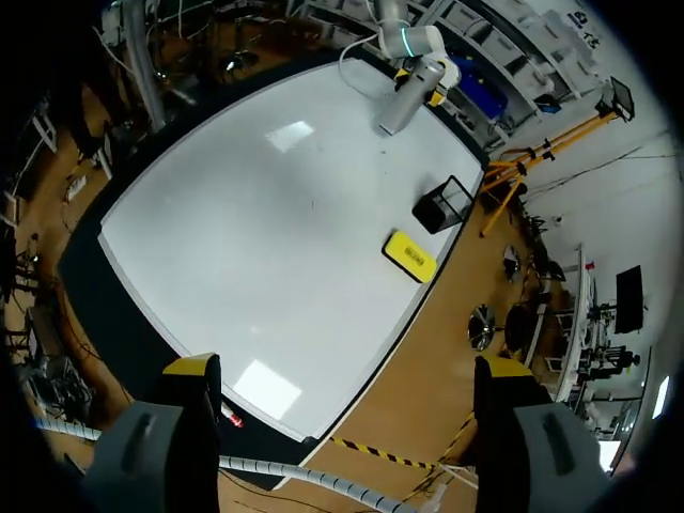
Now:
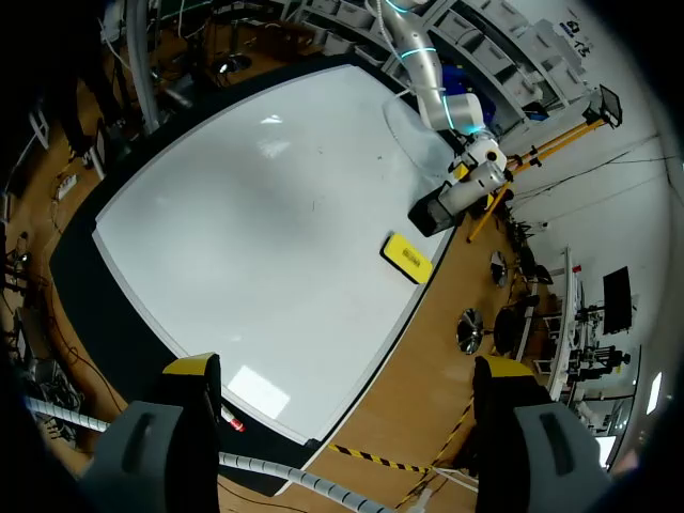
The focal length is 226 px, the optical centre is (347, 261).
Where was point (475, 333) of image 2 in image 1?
[486, 330]
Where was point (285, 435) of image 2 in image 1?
[283, 432]
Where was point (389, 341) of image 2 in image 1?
[392, 339]
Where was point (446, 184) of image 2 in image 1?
[451, 179]
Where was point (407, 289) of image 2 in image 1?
[410, 287]
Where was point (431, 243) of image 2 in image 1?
[436, 240]
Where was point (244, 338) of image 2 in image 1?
[244, 336]
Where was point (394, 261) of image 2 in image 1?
[396, 259]
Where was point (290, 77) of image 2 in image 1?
[291, 73]
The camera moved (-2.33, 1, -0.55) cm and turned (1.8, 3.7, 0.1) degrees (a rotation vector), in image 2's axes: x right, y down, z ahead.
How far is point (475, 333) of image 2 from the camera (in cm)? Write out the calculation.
In image 1: (486, 330)
Lens distortion: too large to triangulate
Depth ≈ 150.8 cm
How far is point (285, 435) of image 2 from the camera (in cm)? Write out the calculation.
In image 1: (283, 432)
Lens distortion: too large to triangulate
Depth ≈ 28.4 cm
